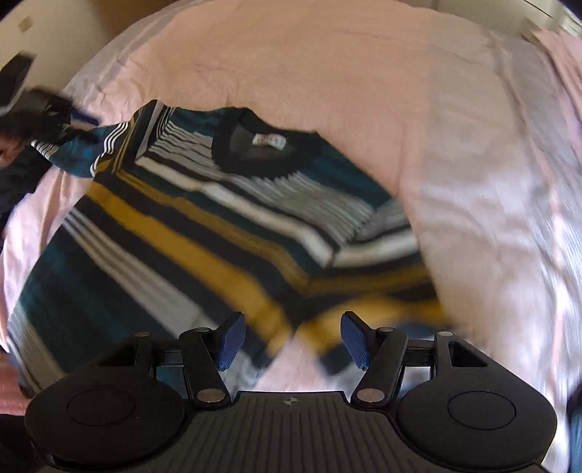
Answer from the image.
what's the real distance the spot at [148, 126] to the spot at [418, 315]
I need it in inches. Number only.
18.9
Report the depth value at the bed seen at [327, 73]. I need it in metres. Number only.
0.398
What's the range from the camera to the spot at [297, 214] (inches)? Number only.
11.7
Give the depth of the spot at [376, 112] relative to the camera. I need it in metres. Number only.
0.356
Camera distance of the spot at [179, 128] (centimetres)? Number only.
37.0
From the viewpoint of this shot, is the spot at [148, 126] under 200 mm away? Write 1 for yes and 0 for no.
0
